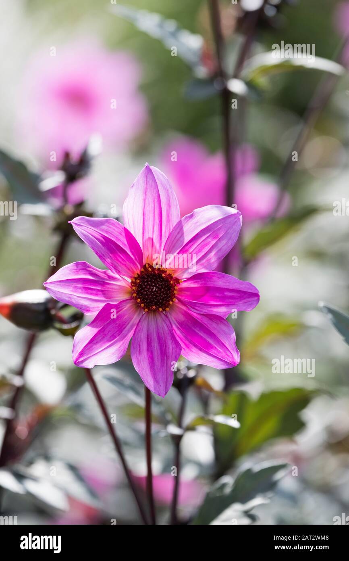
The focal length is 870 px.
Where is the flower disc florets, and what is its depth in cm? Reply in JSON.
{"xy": [154, 288], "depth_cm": 34.6}
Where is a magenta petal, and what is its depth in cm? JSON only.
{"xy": [150, 211], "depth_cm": 34.3}
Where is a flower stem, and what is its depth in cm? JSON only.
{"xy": [115, 441], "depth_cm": 36.5}
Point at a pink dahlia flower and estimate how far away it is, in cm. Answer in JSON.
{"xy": [156, 285], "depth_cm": 34.8}
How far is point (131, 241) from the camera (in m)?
0.344
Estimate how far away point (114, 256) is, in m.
0.343
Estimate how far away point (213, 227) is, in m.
0.340
